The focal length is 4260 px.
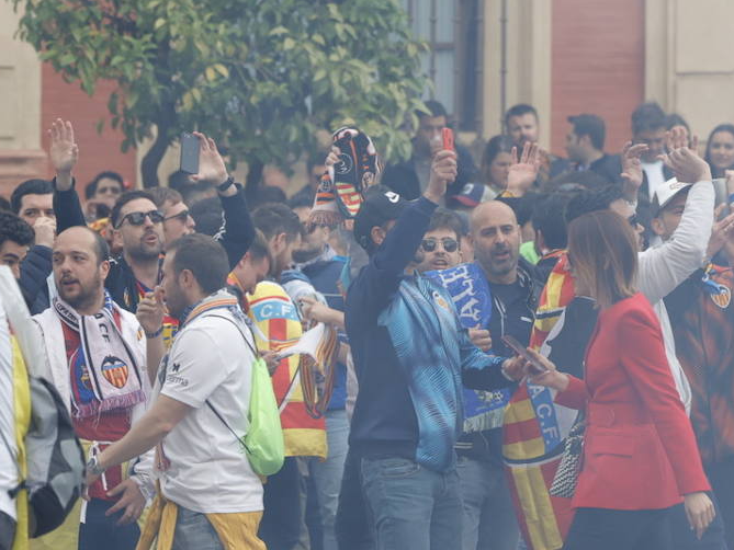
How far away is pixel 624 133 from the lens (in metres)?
35.6

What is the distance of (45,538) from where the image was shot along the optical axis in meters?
16.4

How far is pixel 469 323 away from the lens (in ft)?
58.8

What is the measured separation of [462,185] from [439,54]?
11.8 meters

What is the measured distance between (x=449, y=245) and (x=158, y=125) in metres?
9.97

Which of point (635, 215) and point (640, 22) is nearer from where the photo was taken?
point (635, 215)

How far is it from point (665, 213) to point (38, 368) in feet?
22.1

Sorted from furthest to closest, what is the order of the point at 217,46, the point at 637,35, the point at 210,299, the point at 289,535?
the point at 637,35 → the point at 217,46 → the point at 289,535 → the point at 210,299

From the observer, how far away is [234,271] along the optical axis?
19.1m

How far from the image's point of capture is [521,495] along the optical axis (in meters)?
18.0

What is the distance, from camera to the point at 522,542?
18.7 metres

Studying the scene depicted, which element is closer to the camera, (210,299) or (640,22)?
(210,299)

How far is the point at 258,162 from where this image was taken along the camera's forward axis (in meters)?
28.0

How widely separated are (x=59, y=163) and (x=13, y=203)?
6.70 ft

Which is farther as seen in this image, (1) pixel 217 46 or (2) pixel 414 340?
(1) pixel 217 46

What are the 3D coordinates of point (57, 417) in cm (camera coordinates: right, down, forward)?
(-92, 42, 1261)

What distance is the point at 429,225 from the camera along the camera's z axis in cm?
1682

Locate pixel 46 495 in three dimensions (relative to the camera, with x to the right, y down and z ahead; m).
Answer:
(-0.93, 0.64, 12.35)

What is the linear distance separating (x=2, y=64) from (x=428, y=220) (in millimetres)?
17954

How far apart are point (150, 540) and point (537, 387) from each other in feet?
6.99

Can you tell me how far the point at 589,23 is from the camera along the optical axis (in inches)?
1412

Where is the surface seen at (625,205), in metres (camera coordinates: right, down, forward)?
(1.16, -0.31, 19.16)

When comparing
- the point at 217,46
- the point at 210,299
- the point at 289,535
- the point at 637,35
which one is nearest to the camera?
the point at 210,299
